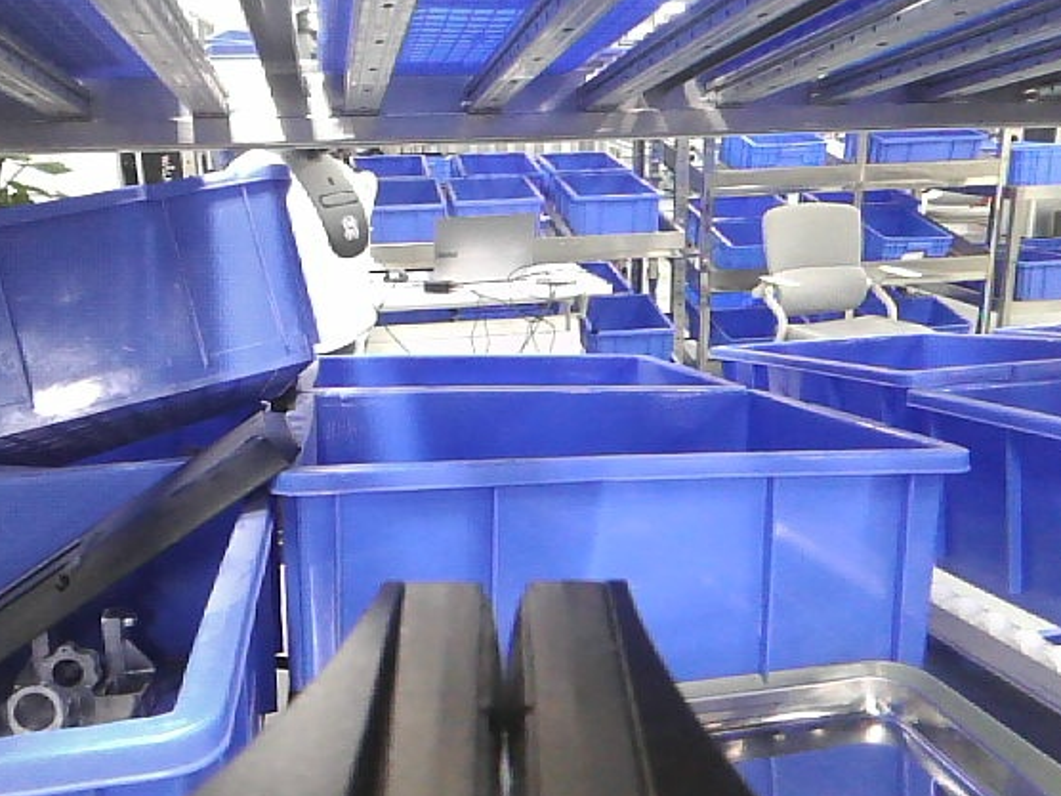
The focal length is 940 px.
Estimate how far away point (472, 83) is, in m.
1.108
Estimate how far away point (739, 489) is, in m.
0.649
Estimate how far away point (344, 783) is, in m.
0.080
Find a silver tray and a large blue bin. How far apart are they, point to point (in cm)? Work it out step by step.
Silver tray: pixel (863, 768), depth ≈ 58.5 cm
Large blue bin: pixel (506, 487), depth ≈ 61.7 cm
Gap across the image ≈ 27.6 cm
Depth gap = 61.7 − 58.5 = 3.2 cm
Straight-line distance = √(gap across the image² + depth gap²) = √(27.6² + 3.2²) = 27.8 cm
